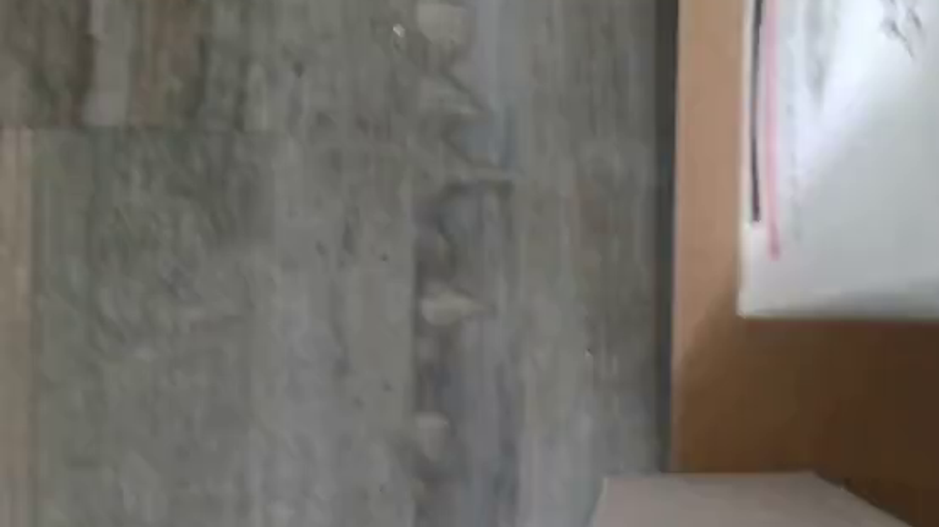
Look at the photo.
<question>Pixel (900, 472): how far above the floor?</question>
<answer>Approximately 7.3 centimetres.</answer>
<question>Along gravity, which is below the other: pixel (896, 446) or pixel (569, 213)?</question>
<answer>Pixel (569, 213).</answer>
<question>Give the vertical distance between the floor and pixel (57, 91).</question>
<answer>Approximately 0.0 centimetres.</answer>
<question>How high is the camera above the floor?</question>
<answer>Approximately 39.3 centimetres.</answer>
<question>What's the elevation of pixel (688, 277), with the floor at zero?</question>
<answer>Approximately 6.9 centimetres.</answer>
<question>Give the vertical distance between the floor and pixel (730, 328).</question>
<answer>Approximately 7.1 centimetres.</answer>
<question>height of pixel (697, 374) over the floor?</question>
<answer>Approximately 7.0 centimetres.</answer>
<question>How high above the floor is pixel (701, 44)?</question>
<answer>Approximately 6.9 centimetres.</answer>
